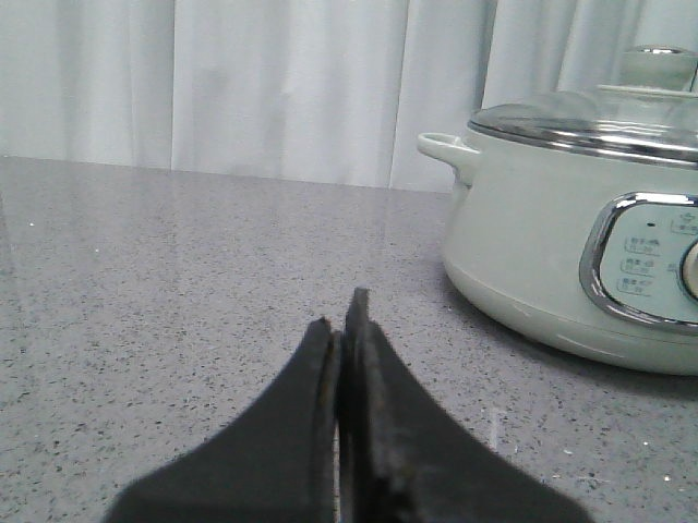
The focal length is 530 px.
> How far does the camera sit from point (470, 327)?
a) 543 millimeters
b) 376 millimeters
b)
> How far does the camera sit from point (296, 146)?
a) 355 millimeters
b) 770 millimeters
b)
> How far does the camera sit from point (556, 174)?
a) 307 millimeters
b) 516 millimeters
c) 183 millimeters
a)
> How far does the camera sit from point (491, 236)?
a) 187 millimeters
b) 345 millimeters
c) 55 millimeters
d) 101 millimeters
b)
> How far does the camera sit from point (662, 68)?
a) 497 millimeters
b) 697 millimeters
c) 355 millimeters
c)
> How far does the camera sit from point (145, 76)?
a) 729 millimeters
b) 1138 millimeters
a)
